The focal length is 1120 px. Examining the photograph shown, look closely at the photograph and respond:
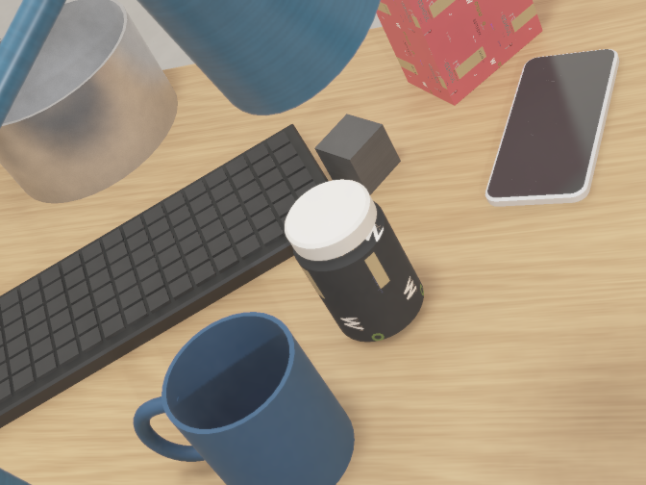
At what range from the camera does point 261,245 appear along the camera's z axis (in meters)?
0.81

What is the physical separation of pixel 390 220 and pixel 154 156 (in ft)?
0.89

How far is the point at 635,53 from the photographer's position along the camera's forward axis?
0.81 m

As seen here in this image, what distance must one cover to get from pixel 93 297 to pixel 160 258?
2.34 inches

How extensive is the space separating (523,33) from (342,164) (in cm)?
18.0

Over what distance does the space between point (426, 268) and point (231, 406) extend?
16.0 centimetres

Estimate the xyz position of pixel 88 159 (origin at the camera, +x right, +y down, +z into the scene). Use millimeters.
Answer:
(-197, -70, 945)

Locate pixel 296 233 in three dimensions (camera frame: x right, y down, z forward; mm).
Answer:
(-16, -5, 672)

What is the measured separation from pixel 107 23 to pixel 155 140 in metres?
0.14

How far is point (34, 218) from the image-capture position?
98.2cm

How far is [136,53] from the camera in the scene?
95.4cm

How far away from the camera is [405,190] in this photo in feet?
2.65

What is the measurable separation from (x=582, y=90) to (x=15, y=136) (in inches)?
17.96

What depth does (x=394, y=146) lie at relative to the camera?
847 mm

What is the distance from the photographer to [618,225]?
70.4cm

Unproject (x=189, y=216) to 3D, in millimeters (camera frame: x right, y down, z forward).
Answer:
(-103, -20, 864)

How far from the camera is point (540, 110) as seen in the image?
2.606 feet

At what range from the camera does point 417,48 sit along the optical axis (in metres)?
0.83
